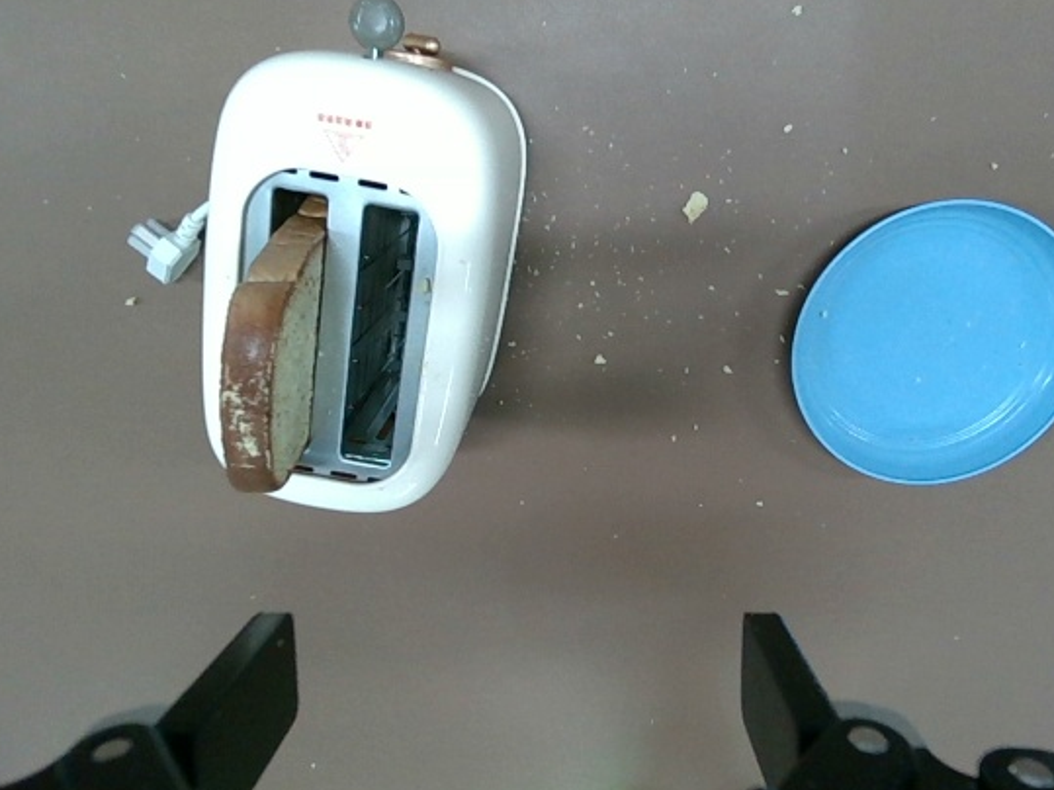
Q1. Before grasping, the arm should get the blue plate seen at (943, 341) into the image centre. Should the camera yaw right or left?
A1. right

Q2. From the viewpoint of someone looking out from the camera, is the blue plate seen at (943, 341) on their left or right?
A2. right

